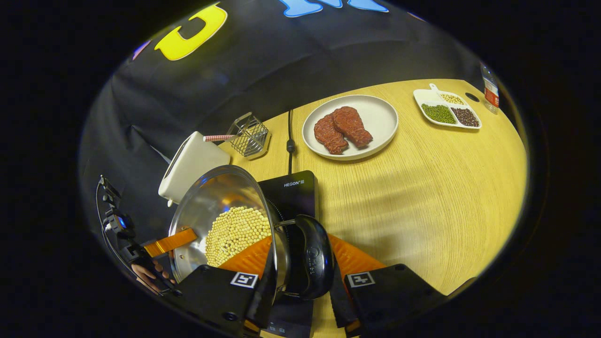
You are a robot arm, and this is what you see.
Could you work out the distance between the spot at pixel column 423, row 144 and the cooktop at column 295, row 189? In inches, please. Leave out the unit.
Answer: 9.4
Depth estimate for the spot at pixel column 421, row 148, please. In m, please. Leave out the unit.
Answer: 0.195
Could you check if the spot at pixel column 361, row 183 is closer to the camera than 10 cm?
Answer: No
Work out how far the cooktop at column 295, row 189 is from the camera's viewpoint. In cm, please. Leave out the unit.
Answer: 21.5
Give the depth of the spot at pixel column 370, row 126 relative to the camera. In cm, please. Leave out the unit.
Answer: 27.0
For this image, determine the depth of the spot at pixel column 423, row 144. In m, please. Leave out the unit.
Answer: 0.197
